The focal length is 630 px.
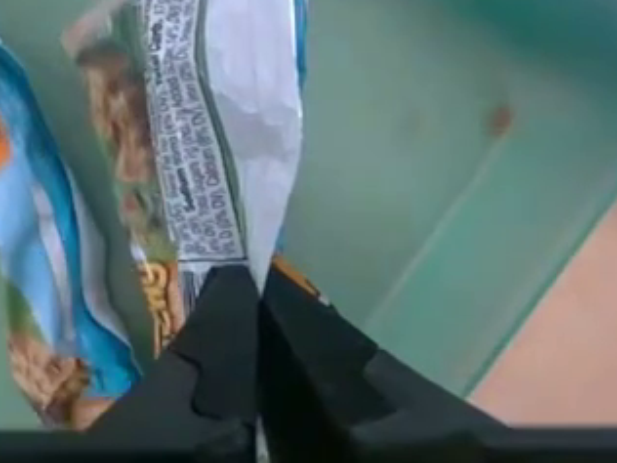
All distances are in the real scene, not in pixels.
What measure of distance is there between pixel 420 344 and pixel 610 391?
5.4cm

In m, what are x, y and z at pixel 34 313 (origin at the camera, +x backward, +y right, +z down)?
(-0.153, -0.070, 0.021)

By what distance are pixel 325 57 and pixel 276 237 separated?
0.346 feet

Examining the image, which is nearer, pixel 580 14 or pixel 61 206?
pixel 61 206

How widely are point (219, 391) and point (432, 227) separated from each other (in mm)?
139

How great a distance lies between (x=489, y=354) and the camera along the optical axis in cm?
19.3

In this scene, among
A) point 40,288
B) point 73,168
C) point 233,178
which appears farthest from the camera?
point 73,168

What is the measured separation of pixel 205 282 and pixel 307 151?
0.324 feet

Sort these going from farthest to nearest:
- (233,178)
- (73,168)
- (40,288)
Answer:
(73,168)
(40,288)
(233,178)

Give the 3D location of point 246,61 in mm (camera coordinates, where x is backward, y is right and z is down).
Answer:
(-95, -10, -26)

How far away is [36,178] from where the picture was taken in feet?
0.508

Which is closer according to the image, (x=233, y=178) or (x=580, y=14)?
(x=233, y=178)

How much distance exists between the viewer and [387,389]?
6.8 centimetres

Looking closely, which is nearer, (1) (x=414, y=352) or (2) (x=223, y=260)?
(2) (x=223, y=260)

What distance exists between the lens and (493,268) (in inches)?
7.68

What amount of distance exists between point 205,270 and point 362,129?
0.341ft

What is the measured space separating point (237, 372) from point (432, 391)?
0.066ft

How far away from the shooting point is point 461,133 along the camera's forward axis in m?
0.195

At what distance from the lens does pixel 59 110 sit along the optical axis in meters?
0.180

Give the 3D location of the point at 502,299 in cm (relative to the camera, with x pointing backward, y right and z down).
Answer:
(-19.4, 5.4, 1.9)

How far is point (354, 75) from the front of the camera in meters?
0.191

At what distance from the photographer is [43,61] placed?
0.588ft

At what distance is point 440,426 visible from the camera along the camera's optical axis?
0.061m
